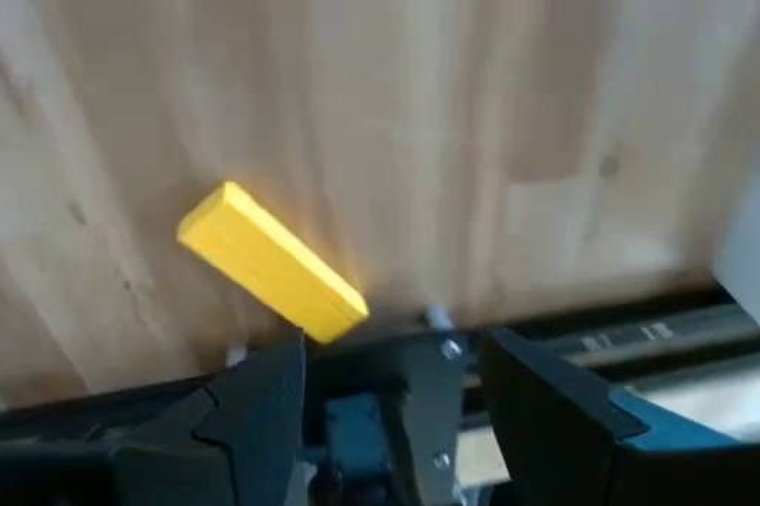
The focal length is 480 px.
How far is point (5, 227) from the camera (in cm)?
18.9
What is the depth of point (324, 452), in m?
0.216
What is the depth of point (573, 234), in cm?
24.7
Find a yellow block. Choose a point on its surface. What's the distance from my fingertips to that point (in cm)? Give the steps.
Where the fingertips would meet: at (397, 346), depth ≈ 10.9 cm
Yellow block: at (230, 228), depth ≈ 19.1 cm
Ahead = object depth - fingertip depth = 19.1 - 10.9 = 8.2 cm
Right of the fingertips ≈ -5.9 cm
Down from the fingertips ≈ -3.3 cm
Straight-line distance = sqrt(ahead^2 + right^2 + down^2) = sqrt(8.2^2 + (-5.9)^2 + (-3.3)^2) = 10.6 cm
